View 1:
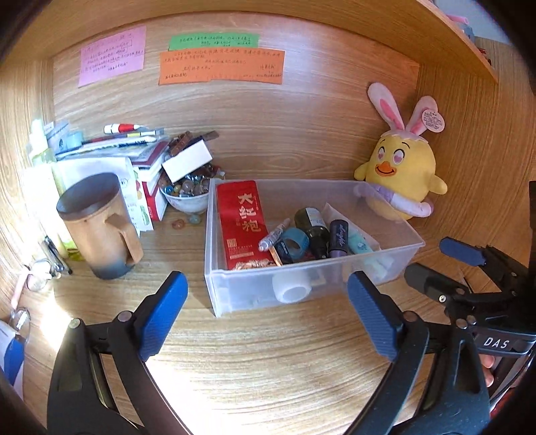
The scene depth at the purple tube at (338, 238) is 9.6 inches.
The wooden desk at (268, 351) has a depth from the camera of 6.7 inches.
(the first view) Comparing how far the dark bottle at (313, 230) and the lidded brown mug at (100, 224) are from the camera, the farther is the dark bottle.
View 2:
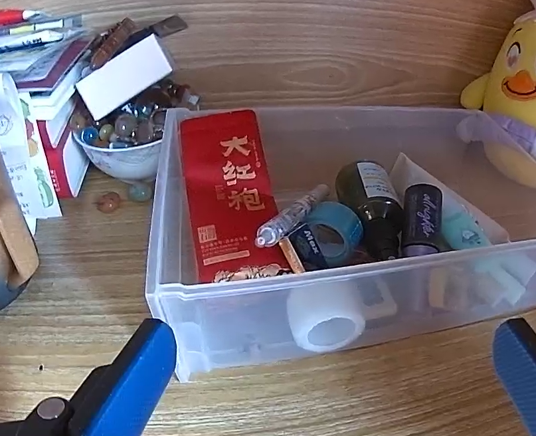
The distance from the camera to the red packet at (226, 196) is 10.0 inches.
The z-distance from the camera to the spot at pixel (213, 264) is 8.9 inches.
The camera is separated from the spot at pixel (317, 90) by 15.3 inches.
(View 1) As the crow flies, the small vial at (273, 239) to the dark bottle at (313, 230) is 2.4 inches.
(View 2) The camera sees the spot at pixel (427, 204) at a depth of 9.6 inches.
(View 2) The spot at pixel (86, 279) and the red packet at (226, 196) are 4.5 inches apart.
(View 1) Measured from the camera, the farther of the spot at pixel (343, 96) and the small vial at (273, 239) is the spot at pixel (343, 96).
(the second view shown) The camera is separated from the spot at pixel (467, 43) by 14.5 inches.
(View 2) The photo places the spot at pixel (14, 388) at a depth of 7.6 inches.
